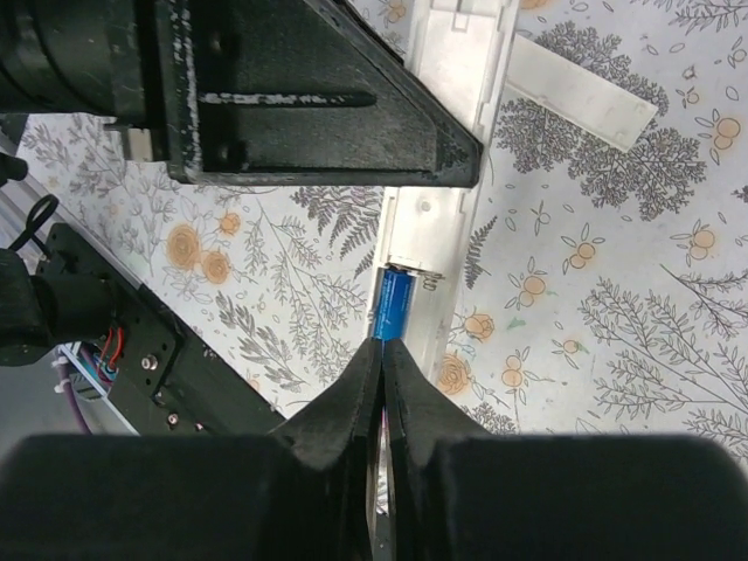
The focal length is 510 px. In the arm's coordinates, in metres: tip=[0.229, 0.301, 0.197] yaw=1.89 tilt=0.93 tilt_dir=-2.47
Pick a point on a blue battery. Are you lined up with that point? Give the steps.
Blue battery: pixel (396, 281)
Where the gripper would land if it went straight down: (515, 307)
Offset right in the image: about -0.003 m
Offset up in the image: about 0.019 m
Image right, in the arm's axes = (cos(yaw), sin(yaw)) = (cos(1.89), sin(1.89)) = (-0.314, 0.949)
Image up, in the arm's axes = (-sin(yaw), cos(yaw)) = (-0.949, -0.314)
Move = offset right * image right + offset up * image up = -0.003 * (-0.314, 0.949) + 0.019 * (-0.949, -0.314) = (-0.017, -0.009) m
Goal = tip + move = (0.229, 0.301) + (-0.017, -0.009) = (0.212, 0.292) m
Length of the move = sqrt((-0.017)^2 + (-0.009)^2) = 0.019 m
Lined up (within 0.02 m)? 0.019 < 0.02, so yes
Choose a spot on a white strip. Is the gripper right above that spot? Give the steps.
White strip: pixel (547, 78)
Where the gripper would land if it went straight down: (515, 307)
Offset right in the image: about 0.021 m
Offset up in the image: about 0.140 m
Image right, in the arm's axes = (cos(yaw), sin(yaw)) = (cos(1.89), sin(1.89)) = (-0.314, 0.949)
Image up, in the arm's axes = (-sin(yaw), cos(yaw)) = (-0.949, -0.314)
Move = offset right * image right + offset up * image up = 0.021 * (-0.314, 0.949) + 0.140 * (-0.949, -0.314) = (-0.139, -0.024) m
Goal = tip + move = (0.229, 0.301) + (-0.139, -0.024) = (0.090, 0.277) m
Length of the move = sqrt((-0.139)^2 + (-0.024)^2) = 0.141 m
Lined up (within 0.02 m)? 0.141 >= 0.02, so no
